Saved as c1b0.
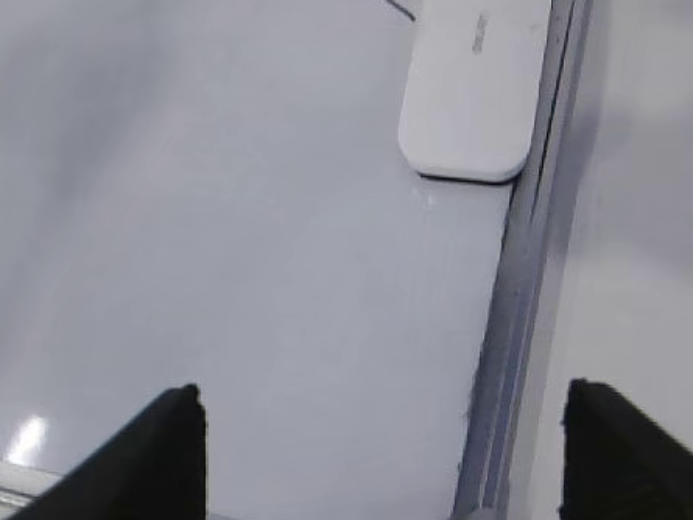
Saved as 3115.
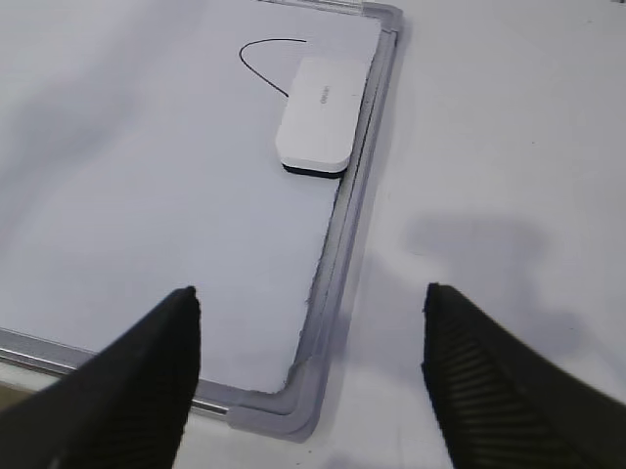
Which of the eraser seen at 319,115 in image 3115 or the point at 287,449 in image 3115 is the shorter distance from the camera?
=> point at 287,449 in image 3115
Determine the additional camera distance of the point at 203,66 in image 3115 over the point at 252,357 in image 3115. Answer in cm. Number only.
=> 16.9
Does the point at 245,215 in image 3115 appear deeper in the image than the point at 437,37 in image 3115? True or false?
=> false
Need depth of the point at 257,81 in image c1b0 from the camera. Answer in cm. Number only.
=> 41.1
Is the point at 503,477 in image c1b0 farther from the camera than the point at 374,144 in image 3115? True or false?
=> false
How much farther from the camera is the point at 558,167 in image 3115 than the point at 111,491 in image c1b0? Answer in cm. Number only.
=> 33.0
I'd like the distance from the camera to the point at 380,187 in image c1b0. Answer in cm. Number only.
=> 37.5
